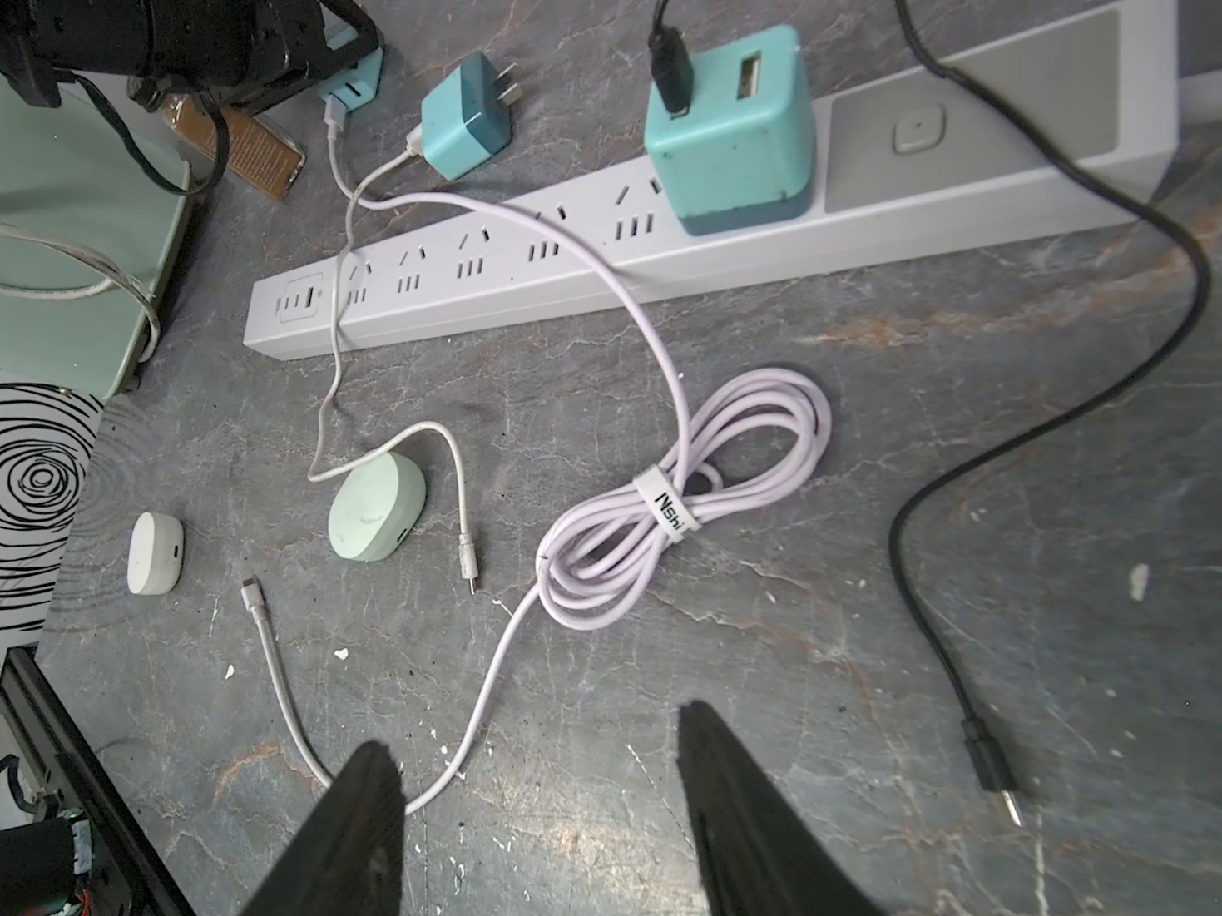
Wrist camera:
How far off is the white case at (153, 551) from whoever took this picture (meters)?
0.457 m
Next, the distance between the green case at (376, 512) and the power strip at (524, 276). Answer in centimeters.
13.6 cm
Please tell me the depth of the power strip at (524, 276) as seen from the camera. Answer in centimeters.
26.4 cm
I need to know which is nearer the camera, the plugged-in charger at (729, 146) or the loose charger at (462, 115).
the plugged-in charger
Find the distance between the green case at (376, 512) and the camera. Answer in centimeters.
29.9 cm
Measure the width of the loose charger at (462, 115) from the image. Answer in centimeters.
6.3 cm
